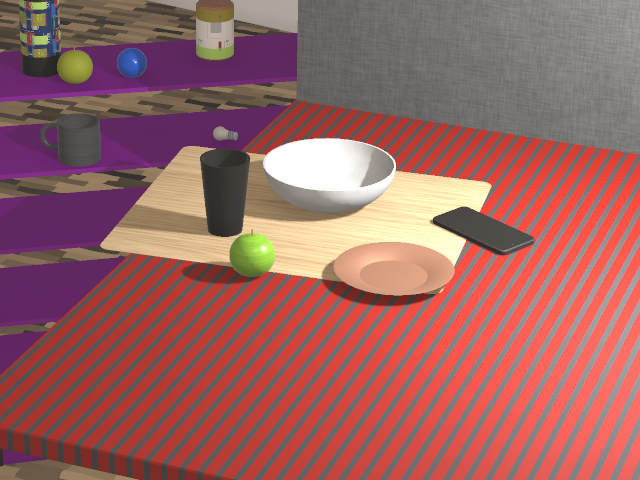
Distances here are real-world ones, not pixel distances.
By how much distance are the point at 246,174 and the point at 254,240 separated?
145 mm

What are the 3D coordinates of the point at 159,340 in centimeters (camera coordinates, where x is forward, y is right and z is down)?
(258.9, -20.7, 12.9)

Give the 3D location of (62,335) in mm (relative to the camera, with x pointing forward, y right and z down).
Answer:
(2596, -332, 123)

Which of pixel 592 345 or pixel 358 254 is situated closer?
pixel 592 345

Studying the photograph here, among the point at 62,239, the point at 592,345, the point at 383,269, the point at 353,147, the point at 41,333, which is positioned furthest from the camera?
the point at 41,333

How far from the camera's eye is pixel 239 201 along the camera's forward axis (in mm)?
2853

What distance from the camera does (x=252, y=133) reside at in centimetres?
401.7

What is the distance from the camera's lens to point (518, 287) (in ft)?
9.015

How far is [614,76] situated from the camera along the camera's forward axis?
10.446 ft

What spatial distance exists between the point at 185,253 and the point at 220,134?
1165mm

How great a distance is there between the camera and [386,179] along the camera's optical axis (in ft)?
9.581

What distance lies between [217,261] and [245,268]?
0.081 meters

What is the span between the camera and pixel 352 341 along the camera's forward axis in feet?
8.523

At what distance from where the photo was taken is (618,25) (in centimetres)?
314.8

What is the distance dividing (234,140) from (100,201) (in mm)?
318

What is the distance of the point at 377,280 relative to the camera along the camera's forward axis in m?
2.748

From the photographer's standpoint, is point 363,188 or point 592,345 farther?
point 363,188

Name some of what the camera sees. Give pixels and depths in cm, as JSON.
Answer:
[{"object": "bowl", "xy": [329, 172], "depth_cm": 304.9}, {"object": "cup", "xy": [225, 190], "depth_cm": 283.4}]
